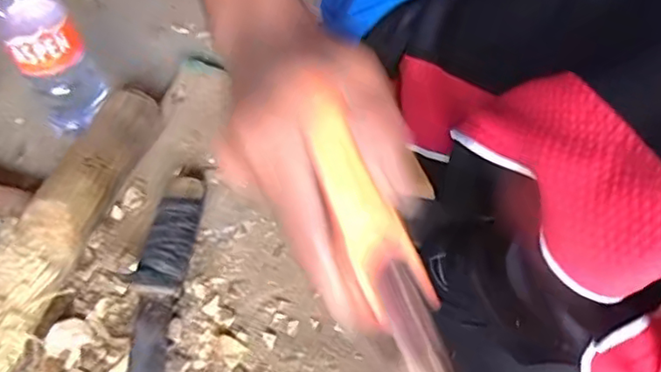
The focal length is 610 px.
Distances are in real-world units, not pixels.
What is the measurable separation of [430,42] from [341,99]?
81mm

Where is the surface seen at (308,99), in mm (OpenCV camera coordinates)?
(-9, -40, 281)

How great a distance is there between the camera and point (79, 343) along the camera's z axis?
553 millimetres

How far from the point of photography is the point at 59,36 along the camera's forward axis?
617 millimetres

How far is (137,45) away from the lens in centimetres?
83.0

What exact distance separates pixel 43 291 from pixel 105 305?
5.3 cm

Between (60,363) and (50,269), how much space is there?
0.08 m

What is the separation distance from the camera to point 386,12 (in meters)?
0.37

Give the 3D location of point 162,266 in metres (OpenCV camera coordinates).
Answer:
(-0.148, 0.072, 0.572)

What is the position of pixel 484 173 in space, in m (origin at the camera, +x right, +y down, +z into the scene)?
(0.077, -0.006, 0.297)

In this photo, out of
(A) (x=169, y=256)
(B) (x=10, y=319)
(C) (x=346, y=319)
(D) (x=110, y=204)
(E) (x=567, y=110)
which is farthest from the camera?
(D) (x=110, y=204)

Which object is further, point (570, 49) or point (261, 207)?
point (261, 207)

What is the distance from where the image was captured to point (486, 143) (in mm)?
235

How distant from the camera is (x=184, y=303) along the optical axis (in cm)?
57.3

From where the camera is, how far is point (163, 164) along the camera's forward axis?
67.8cm

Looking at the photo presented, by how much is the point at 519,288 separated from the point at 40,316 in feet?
1.38

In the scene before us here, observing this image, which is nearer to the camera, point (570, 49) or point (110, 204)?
point (570, 49)

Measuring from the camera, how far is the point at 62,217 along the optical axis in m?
0.58

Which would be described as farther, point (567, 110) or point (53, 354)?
point (53, 354)

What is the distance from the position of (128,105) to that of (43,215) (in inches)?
6.04

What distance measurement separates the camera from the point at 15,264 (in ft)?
1.78

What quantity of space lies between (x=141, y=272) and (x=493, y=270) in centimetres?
35.3

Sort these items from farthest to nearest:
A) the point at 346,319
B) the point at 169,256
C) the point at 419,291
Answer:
the point at 169,256
the point at 346,319
the point at 419,291
